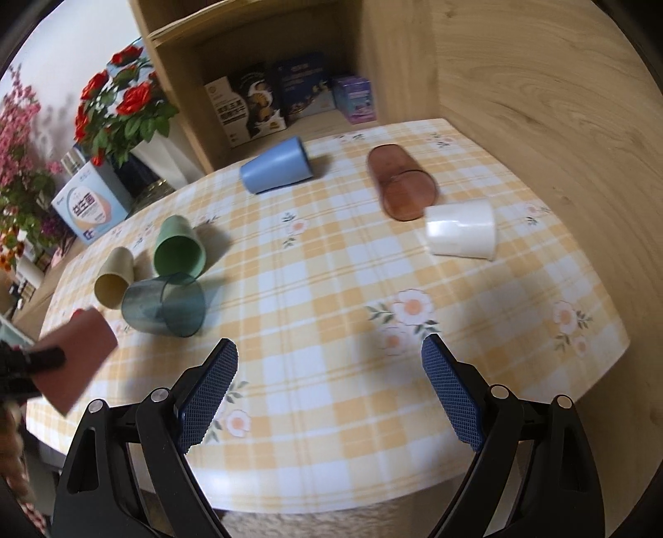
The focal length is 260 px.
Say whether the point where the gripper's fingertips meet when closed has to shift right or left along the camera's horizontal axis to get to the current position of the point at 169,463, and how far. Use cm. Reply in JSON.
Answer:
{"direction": "left", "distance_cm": 4.1}

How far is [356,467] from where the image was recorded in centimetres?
15.2

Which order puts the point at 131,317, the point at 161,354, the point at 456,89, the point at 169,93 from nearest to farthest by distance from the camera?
the point at 131,317, the point at 161,354, the point at 169,93, the point at 456,89

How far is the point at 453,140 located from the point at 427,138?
2.07 inches

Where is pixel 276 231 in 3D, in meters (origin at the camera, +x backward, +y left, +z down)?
(-0.329, 0.067, -0.057)

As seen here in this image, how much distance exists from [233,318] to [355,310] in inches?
5.10

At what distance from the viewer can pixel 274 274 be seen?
0.933 ft

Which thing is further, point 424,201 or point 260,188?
point 260,188

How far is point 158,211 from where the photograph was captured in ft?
1.575

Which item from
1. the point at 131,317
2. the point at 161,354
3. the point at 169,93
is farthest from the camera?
the point at 169,93

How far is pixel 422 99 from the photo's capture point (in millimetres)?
438

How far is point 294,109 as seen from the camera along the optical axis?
658 millimetres

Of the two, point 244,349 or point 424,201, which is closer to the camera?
point 244,349

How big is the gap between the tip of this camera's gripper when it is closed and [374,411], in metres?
0.092

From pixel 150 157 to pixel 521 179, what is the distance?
0.734 metres

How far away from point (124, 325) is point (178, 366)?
154mm

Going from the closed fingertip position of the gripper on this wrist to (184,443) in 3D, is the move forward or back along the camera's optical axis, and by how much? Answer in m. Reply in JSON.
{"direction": "back", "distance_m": 0.071}

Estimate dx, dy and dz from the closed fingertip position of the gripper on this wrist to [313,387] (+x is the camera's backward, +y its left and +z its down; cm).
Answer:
(-7.1, 1.3, 5.7)

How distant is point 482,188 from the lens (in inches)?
12.00

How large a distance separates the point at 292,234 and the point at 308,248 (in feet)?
0.123

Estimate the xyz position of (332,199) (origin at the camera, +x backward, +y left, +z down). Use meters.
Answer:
(-0.346, -0.007, -0.106)

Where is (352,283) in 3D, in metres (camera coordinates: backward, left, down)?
(-0.255, -0.025, 0.009)

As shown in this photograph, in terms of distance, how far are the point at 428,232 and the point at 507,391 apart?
182mm

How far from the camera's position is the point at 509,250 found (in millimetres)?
236

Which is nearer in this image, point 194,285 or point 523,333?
point 523,333

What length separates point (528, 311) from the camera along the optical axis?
0.190 metres

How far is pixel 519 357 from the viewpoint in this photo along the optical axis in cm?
16.9
